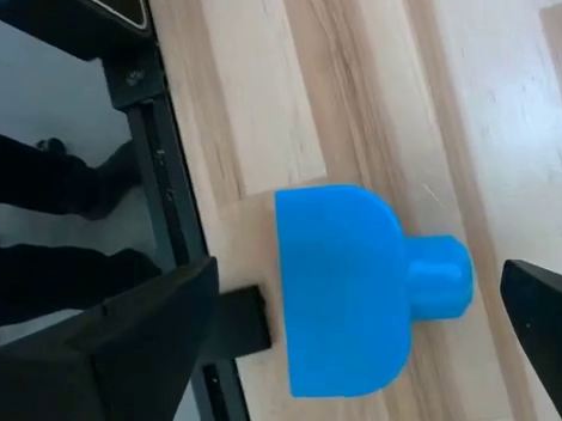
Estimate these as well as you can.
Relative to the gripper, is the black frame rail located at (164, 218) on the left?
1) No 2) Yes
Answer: 2
